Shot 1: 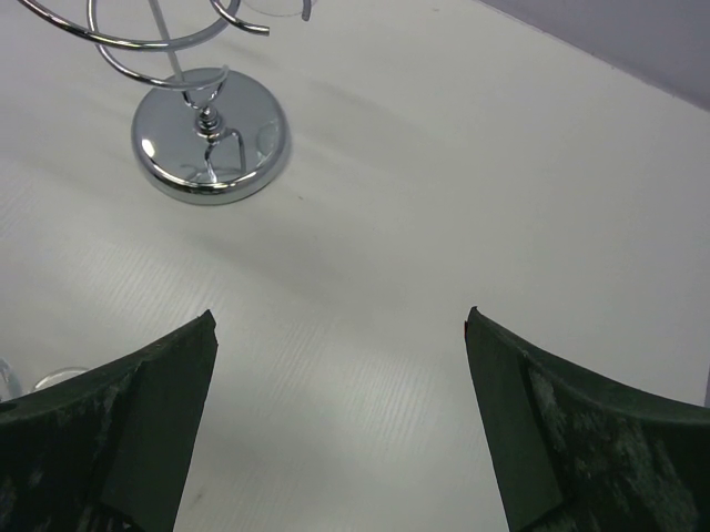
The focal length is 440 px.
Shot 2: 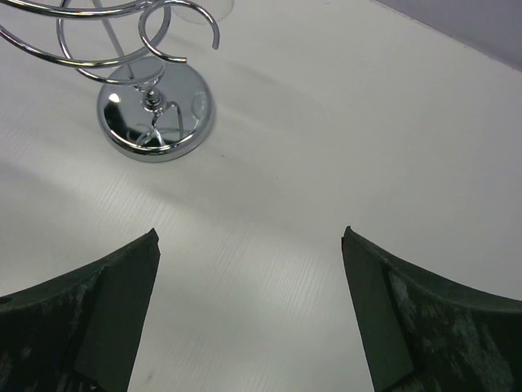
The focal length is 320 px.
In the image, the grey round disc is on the left.
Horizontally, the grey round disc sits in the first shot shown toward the left.
